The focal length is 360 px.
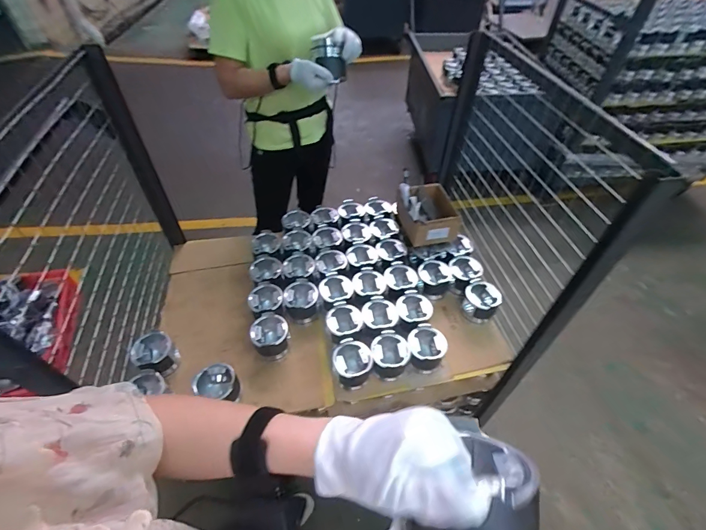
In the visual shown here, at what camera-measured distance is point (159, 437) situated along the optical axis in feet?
1.01

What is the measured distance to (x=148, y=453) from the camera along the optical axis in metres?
0.29

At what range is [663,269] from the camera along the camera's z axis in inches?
77.72

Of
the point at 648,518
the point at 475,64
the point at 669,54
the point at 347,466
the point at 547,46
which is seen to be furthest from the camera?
the point at 547,46

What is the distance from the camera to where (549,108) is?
1.97 meters

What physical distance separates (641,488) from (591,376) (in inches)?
17.26

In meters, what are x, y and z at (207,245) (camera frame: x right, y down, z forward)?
(-0.526, -0.070, 1.300)

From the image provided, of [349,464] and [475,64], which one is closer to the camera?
[349,464]

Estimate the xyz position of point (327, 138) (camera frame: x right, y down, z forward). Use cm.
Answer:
(-9.2, -45.6, 130.0)

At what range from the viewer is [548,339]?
845mm

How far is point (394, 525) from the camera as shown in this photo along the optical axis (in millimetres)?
297

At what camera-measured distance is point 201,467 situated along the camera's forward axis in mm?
347

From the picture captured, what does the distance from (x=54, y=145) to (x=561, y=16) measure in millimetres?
2568

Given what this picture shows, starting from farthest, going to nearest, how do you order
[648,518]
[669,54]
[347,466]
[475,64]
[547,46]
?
[547,46] > [669,54] > [648,518] > [475,64] > [347,466]

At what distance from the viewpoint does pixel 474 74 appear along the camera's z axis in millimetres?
1044

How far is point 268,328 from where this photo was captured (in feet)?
3.25

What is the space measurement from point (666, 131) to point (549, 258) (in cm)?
95.5

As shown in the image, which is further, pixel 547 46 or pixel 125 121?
pixel 547 46

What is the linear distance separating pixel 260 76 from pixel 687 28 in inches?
79.32

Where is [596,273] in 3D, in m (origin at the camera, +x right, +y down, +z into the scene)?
(0.452, 0.015, 0.669)

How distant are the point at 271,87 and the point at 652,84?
2006 mm

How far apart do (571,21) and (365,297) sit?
2.11 m
